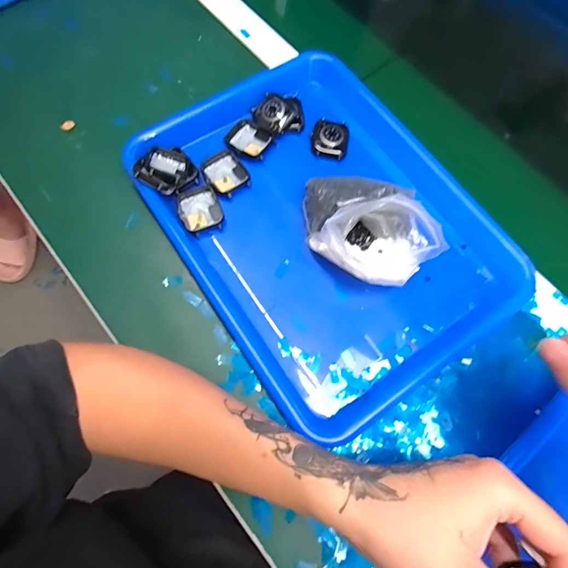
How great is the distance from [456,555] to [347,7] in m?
1.732

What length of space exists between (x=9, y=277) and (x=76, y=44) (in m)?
0.898

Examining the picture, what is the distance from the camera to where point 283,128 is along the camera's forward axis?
0.387 m

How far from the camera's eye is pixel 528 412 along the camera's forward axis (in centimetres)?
30.4

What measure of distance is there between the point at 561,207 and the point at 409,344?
0.957ft

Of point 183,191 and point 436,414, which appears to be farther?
point 183,191

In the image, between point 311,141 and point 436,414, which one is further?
point 311,141

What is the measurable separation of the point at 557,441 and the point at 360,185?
0.838 ft

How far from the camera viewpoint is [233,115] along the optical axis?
0.393 m

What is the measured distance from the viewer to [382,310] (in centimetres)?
34.1

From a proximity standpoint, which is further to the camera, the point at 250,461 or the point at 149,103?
the point at 149,103

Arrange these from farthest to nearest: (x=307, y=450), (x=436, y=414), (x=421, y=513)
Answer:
1. (x=436, y=414)
2. (x=307, y=450)
3. (x=421, y=513)

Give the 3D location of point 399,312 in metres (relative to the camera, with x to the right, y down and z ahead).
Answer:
(0.104, 0.026, 0.341)

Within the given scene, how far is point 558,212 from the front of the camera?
456 millimetres

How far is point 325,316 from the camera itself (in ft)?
1.109

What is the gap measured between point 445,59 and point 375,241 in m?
1.676

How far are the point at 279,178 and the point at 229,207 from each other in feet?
0.194

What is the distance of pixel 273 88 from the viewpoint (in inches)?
15.74

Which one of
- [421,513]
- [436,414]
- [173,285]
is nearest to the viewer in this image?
[421,513]

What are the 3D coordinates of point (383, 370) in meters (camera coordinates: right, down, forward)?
(0.084, 0.073, 0.323)

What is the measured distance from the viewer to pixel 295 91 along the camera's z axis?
41.2 centimetres

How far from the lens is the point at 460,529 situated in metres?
0.190

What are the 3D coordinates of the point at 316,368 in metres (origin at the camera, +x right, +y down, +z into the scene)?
(0.027, 0.072, 0.323)
